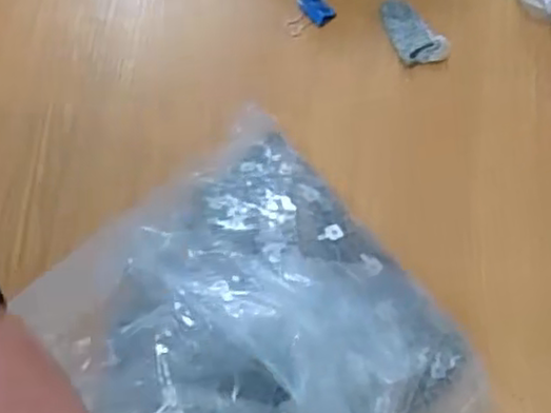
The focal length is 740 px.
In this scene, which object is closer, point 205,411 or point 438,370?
point 205,411

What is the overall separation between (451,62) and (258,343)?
0.925 ft

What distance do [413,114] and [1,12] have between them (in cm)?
32.4

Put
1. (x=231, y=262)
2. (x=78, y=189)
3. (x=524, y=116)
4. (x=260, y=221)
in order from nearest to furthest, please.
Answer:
(x=231, y=262) < (x=260, y=221) < (x=524, y=116) < (x=78, y=189)

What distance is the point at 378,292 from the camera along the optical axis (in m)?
0.427

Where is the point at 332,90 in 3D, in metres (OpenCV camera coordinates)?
(0.042, -0.086, 0.548)

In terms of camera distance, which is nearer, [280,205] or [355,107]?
[280,205]

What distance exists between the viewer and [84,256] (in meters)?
0.386

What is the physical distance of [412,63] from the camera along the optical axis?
54.2 cm

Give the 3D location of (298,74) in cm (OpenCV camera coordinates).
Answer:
(1.7, -9.9, 55.4)

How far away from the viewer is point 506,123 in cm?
51.3

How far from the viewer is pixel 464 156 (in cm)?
51.1

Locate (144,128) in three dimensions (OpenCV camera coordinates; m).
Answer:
(-0.096, -0.058, 0.559)

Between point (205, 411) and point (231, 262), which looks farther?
point (231, 262)

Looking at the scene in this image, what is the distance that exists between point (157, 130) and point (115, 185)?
2.31 inches

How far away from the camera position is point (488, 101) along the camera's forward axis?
0.517m

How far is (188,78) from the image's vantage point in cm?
55.6

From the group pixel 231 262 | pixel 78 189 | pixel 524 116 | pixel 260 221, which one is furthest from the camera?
pixel 78 189

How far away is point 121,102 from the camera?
0.553m

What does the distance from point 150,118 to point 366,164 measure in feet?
0.538

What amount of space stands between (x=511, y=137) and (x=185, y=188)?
22.9cm

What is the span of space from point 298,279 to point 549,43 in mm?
299

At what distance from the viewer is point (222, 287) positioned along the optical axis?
38.5 centimetres
